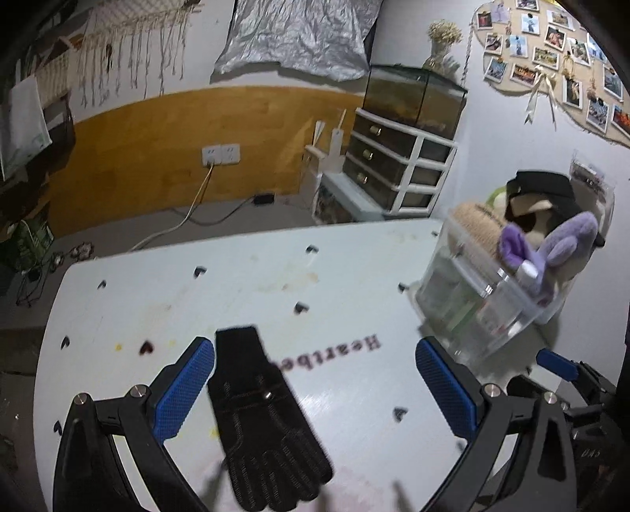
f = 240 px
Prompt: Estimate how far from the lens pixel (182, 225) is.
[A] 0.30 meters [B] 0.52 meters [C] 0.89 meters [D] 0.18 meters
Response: [C] 0.89 meters

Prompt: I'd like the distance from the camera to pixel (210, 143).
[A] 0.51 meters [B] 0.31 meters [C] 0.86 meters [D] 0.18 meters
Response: [C] 0.86 meters

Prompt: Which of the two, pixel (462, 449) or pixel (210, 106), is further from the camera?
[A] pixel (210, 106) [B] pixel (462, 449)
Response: [A] pixel (210, 106)

